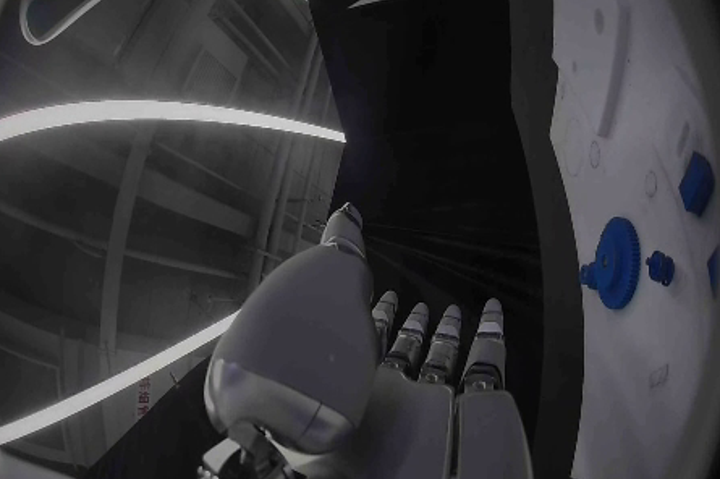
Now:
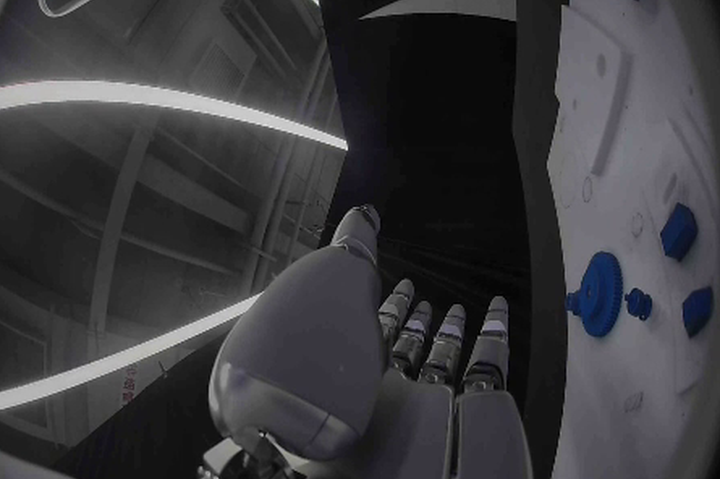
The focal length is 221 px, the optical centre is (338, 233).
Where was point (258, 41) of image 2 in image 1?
[248, 42]
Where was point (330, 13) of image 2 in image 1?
[319, 7]
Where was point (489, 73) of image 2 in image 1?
[484, 50]
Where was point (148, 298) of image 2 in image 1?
[156, 311]
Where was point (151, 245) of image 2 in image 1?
[155, 258]
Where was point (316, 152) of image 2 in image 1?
[314, 148]
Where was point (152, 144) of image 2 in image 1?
[150, 158]
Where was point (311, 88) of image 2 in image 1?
[305, 83]
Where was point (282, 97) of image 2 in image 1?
[276, 96]
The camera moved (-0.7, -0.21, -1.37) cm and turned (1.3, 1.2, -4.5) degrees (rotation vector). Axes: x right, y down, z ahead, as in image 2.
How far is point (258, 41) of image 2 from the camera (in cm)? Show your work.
Match in image 1: (248, 42)
Lens distortion: too large to triangulate
Depth by eye ≈ 178.6 cm
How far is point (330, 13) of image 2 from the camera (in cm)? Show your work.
Match in image 1: (319, 7)
Lens distortion: small
With the camera's turn undone = (319, 7) rotated by (-1.3, -1.2, 4.5) degrees = (332, 16)
Parallax in y = 16 − 13 = 3 px, too small to triangulate
Depth by eye ≈ 107.8 cm
